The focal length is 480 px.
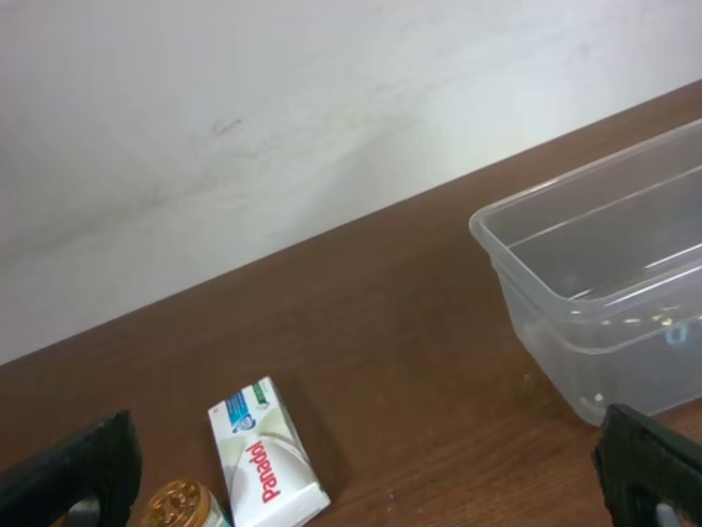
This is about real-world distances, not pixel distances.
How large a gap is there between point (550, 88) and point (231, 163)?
418 mm

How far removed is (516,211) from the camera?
1.025 feet

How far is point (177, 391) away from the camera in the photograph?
45.0cm

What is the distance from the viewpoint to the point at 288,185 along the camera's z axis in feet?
2.010

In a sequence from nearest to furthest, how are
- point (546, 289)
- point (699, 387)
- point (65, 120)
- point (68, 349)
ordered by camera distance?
1. point (546, 289)
2. point (699, 387)
3. point (65, 120)
4. point (68, 349)

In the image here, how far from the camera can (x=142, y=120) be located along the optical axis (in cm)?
56.0

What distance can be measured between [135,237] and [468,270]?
16.70 inches

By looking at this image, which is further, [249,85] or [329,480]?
[249,85]

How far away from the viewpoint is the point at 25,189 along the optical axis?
0.575m

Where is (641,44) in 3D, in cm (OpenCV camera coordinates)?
(37.6, -28.3, 59.2)

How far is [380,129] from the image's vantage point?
0.598m

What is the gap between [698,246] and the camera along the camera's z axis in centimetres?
34.8

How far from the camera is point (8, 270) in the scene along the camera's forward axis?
61.3 cm

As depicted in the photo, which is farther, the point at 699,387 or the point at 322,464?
the point at 322,464

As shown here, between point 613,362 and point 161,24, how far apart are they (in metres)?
0.541

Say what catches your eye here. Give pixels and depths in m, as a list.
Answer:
- box (262,454): 0.298 m

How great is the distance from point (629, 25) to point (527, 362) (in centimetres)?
50.7

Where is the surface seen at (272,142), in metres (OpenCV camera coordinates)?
(-0.095, -0.148, 0.588)
